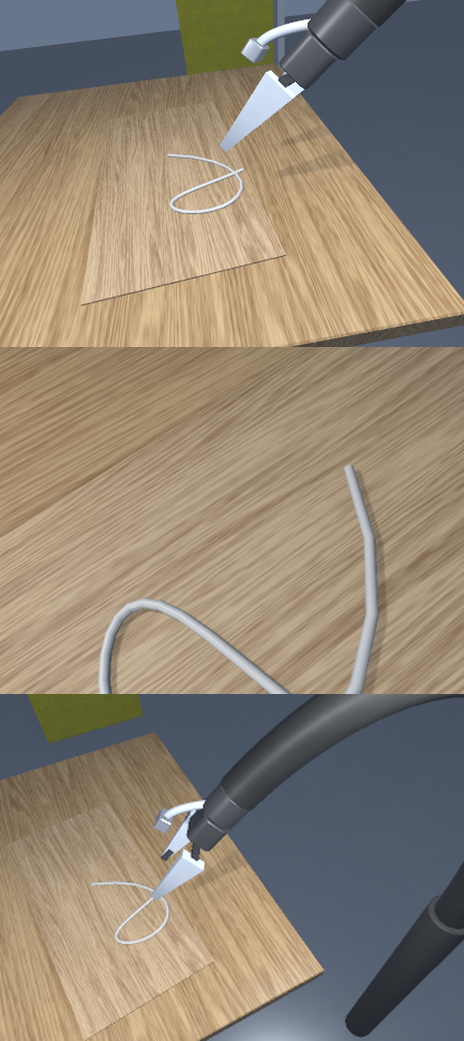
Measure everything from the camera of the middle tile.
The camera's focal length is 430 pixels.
- From the camera's point of view, is the point at (275, 601) or the point at (373, 636) farther away?
- the point at (275, 601)
- Please compute the straight-line distance between the point at (275, 601) and the point at (20, 473). No need to be exact.
- 243 mm
- Please report the distance between the lens and the point at (460, 496). No need to be exact.
- 217 mm
- Pick the farther one: the point at (363, 536) or the point at (20, 473).
- the point at (20, 473)
